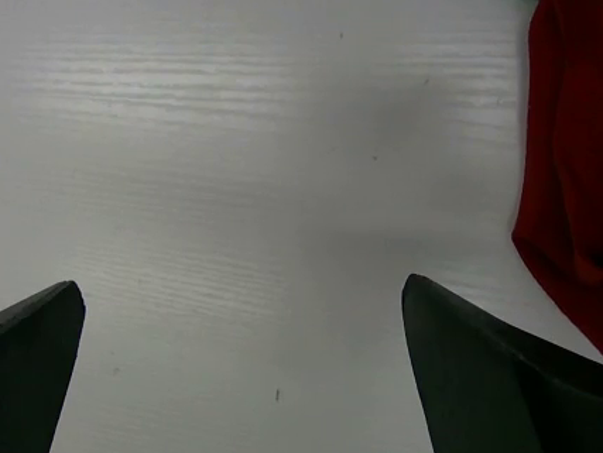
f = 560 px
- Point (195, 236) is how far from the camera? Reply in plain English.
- In camera coordinates, point (195, 236) has a depth of 27.2 cm.
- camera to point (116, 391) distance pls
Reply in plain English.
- From the viewpoint of this photo, point (116, 391) is 30.3 cm away.
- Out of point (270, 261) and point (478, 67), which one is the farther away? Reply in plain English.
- Comparing point (270, 261) with point (478, 67), the object at greater depth is point (270, 261).
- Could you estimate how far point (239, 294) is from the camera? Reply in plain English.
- Point (239, 294) sits 27.4 cm from the camera.
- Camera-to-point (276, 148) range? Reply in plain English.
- The estimated depth of point (276, 148) from the camera is 25.5 cm.
